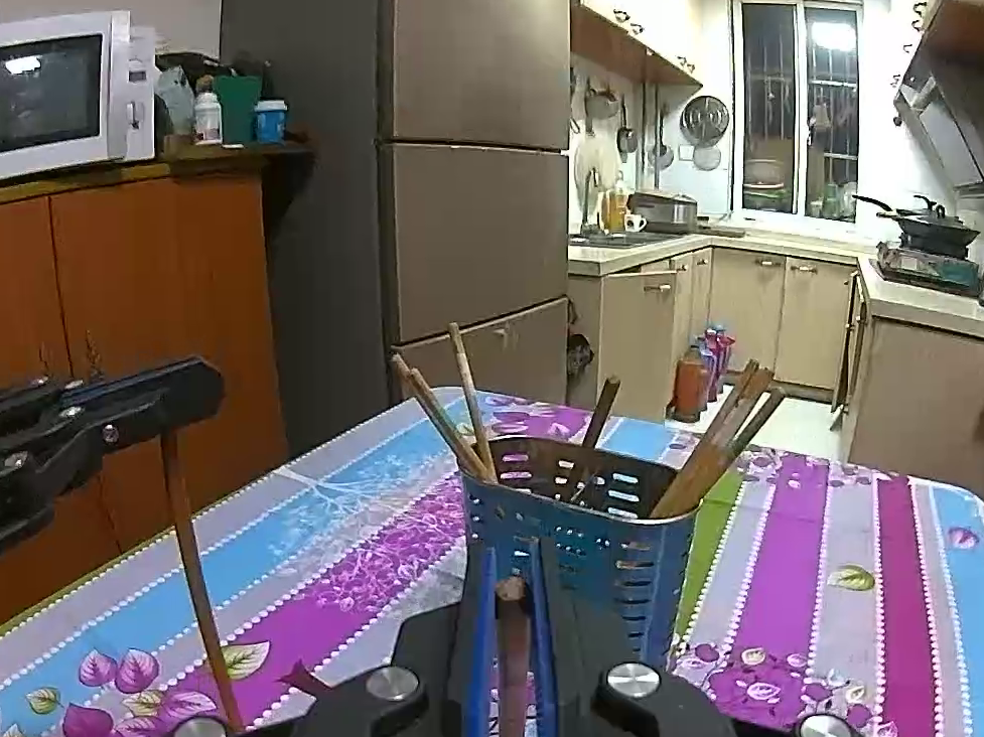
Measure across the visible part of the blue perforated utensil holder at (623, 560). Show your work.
Actual span ≈ 13.7 cm
Opposite edges: (466, 516), (685, 571)
Span in pixels = √((685 - 466)² + (571 - 516)²) = 226 px
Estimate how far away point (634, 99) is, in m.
3.117
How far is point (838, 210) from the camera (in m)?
3.081
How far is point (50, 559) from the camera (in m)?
0.765
